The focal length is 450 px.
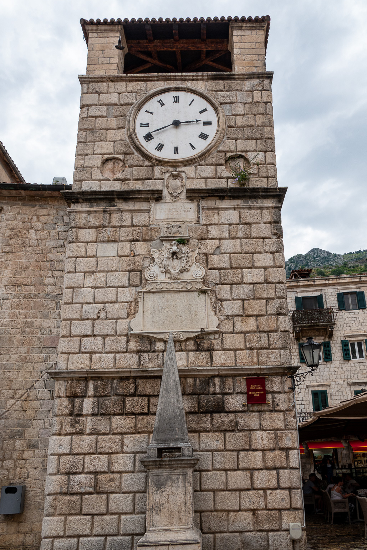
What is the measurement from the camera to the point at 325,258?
7899 cm

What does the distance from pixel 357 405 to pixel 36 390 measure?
589 centimetres

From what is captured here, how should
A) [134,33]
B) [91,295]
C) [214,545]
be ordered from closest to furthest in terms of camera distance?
[214,545], [91,295], [134,33]

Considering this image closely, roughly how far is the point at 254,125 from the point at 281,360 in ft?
14.6

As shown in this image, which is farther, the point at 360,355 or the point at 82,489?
the point at 360,355

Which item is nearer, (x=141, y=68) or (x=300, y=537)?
(x=300, y=537)

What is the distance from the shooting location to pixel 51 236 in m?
9.53

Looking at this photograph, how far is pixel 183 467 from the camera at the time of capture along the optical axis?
556cm

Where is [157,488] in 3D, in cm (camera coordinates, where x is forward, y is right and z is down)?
(548, -32, 261)

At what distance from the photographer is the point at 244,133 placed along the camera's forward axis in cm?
852

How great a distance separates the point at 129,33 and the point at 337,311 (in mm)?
16039

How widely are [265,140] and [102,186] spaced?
10.4 feet

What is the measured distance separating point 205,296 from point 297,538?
12.4ft

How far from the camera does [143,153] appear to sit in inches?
329

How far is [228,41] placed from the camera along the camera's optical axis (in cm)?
1023

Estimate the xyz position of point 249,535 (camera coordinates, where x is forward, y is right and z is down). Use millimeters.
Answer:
(6389, 942, 3724)

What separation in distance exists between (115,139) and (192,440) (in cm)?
554

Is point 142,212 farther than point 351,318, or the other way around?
point 351,318

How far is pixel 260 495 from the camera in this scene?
21.5ft

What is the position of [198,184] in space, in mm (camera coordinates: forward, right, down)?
(8161, 278, -1637)

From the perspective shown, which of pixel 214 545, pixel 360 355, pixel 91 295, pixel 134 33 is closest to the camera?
pixel 214 545

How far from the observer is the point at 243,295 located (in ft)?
24.6

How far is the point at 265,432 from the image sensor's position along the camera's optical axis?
6808mm
